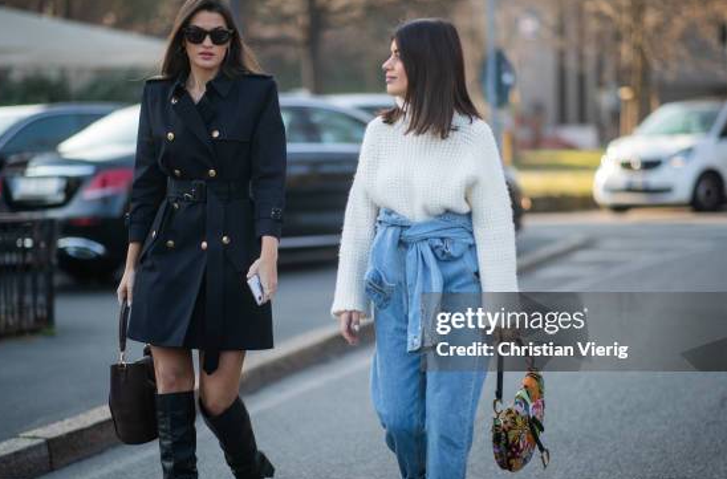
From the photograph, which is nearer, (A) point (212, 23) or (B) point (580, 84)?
(A) point (212, 23)

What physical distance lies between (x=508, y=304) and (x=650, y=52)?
32989 millimetres

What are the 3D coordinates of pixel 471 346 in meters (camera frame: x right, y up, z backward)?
(0.33, -0.33, -4.19)

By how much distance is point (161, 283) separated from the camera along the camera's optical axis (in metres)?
4.51

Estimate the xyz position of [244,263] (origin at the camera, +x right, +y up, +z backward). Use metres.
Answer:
(-0.39, -0.08, -4.51)

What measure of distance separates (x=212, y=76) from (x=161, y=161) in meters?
0.33

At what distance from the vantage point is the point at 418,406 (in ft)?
13.9

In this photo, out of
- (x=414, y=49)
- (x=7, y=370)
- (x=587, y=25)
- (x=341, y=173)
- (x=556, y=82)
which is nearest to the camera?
(x=414, y=49)

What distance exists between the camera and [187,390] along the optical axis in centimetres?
459

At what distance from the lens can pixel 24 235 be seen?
9185mm

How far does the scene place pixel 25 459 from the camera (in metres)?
5.74

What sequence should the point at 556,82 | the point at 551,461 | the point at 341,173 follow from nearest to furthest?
the point at 551,461, the point at 341,173, the point at 556,82

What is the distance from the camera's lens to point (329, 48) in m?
50.2

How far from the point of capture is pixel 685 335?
30.8 feet

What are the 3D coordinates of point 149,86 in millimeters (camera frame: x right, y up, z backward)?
(-723, 515, -4610)

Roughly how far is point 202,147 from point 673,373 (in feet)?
14.0

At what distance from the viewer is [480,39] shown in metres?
46.0

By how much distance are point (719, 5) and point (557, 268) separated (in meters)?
22.2

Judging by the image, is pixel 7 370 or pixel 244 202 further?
pixel 7 370

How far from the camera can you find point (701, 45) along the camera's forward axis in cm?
4706

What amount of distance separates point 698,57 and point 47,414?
4169 centimetres

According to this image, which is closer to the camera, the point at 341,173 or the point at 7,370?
the point at 7,370

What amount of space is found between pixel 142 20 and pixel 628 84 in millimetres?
20385
